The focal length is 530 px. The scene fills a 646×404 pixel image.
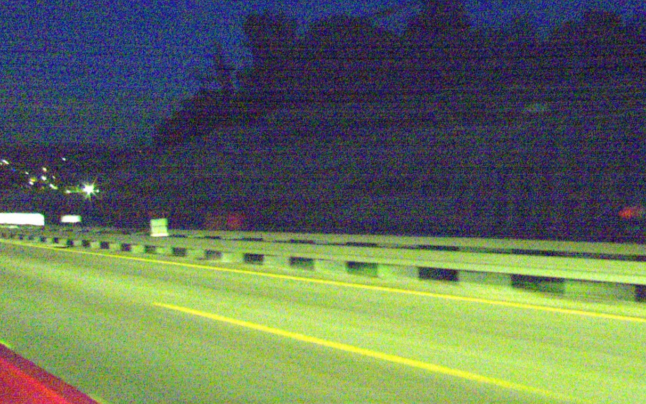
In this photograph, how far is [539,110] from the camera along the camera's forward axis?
64597 mm

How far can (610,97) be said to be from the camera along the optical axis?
6365cm

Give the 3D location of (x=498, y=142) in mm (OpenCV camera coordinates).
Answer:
(19279, -6385, 56544)

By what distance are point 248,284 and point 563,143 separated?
4803 centimetres

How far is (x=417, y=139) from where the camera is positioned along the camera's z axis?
65237mm

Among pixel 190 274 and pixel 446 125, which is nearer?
pixel 190 274

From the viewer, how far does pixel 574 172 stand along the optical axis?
5038 cm

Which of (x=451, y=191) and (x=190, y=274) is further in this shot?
(x=451, y=191)

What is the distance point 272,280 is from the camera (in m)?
11.8

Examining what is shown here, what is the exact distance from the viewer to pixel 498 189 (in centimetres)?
5621

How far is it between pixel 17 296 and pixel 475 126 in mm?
56858

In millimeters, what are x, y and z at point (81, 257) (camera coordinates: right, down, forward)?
(-8265, 1879, 19384)

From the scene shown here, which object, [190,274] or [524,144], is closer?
[190,274]

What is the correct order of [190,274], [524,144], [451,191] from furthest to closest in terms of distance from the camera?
[451,191] → [524,144] → [190,274]

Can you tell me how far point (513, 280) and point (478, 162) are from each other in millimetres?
50722

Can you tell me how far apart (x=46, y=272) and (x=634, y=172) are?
47.4 metres

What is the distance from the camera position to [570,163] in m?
50.9

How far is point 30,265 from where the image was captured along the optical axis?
671 inches

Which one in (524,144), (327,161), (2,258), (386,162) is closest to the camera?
(2,258)

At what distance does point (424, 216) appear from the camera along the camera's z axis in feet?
205

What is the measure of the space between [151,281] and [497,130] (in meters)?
50.8

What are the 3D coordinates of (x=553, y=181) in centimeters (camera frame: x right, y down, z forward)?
(2338, -203, 5176)

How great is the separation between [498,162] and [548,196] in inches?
277
